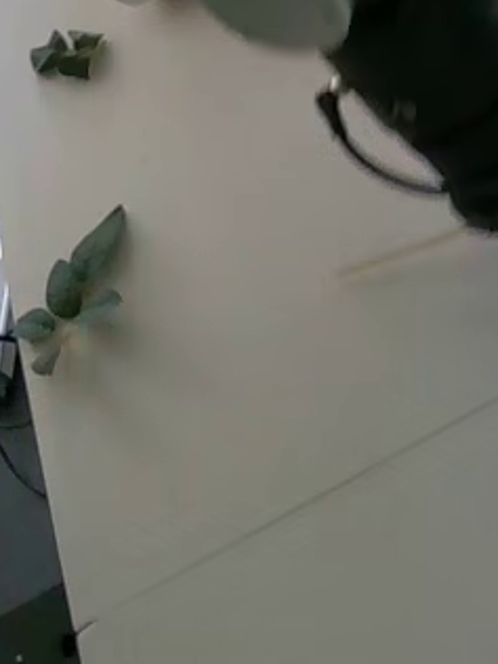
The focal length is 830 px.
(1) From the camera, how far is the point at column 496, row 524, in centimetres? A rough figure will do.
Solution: 45 cm
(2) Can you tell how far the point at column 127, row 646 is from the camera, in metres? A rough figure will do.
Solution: 0.51 m
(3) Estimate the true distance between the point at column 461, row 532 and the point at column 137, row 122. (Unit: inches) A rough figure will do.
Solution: 17 in
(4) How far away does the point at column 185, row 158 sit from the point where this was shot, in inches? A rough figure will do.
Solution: 26 in
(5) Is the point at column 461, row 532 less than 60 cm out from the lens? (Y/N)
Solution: Y
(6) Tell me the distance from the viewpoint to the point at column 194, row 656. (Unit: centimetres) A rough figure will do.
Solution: 49 cm
